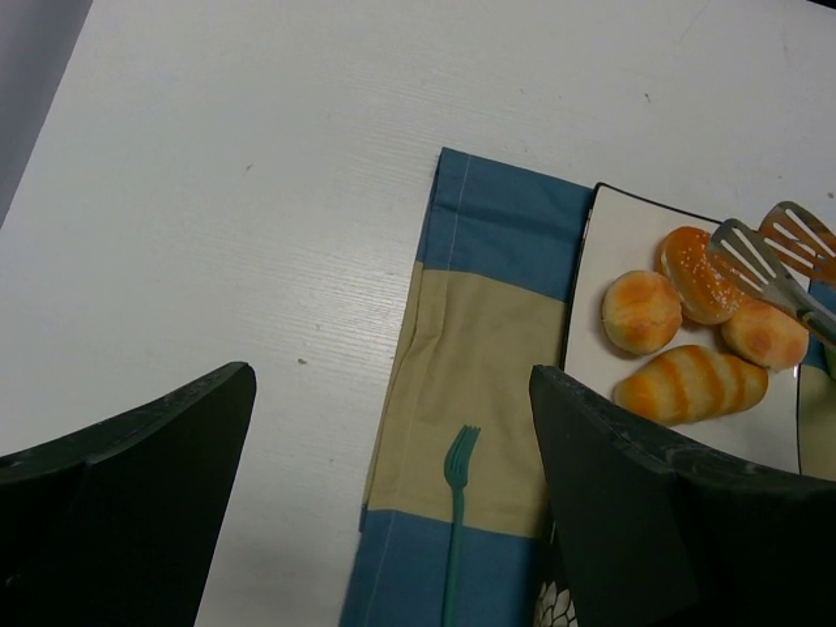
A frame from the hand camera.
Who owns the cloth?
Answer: I can't tell from the photo who owns it.
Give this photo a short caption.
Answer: Bread and tongs on a laid table
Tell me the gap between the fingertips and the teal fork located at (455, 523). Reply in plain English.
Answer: Looks like 28.7 centimeters.
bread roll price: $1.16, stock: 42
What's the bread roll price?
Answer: The bread roll price is $1.16.
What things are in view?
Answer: Table, striped cloth, fork, bread, tray, metal tongs, black gripper fingers
